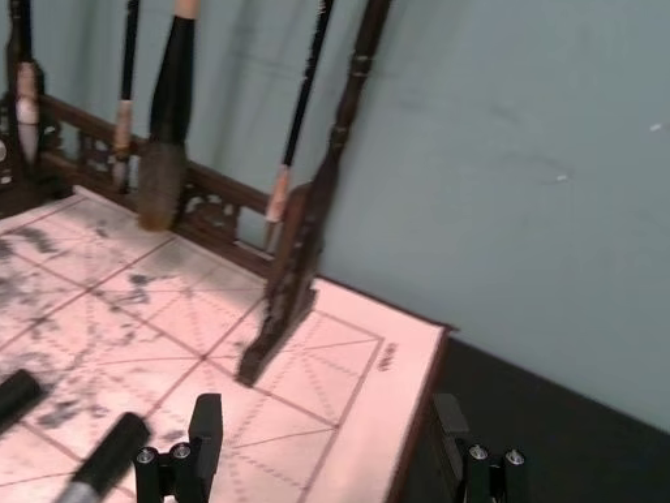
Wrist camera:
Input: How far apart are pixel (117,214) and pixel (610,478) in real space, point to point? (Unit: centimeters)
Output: 42.2 centimeters.
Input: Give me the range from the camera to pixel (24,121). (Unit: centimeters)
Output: 34.8 centimeters.
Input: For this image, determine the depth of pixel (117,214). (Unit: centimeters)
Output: 44.2 centimeters.
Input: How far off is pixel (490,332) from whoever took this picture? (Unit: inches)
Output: 16.9 inches.
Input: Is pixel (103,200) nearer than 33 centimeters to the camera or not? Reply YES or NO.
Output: NO.
